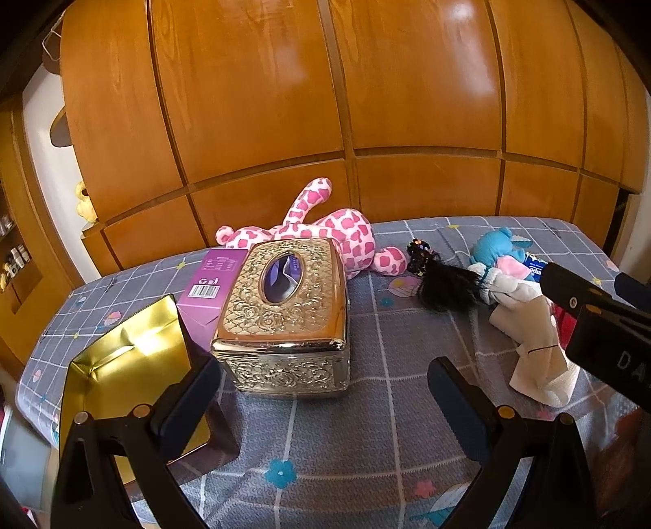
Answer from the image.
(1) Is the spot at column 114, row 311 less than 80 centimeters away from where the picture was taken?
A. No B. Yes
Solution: B. Yes
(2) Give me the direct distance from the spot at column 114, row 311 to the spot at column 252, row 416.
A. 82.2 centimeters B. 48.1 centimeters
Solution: B. 48.1 centimeters
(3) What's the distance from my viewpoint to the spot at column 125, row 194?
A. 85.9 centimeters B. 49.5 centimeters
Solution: B. 49.5 centimeters
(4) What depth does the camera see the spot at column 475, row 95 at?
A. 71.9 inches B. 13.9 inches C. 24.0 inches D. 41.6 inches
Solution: B. 13.9 inches
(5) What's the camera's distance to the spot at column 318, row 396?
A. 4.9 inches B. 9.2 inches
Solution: B. 9.2 inches
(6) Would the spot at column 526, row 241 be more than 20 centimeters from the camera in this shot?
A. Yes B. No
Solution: A. Yes
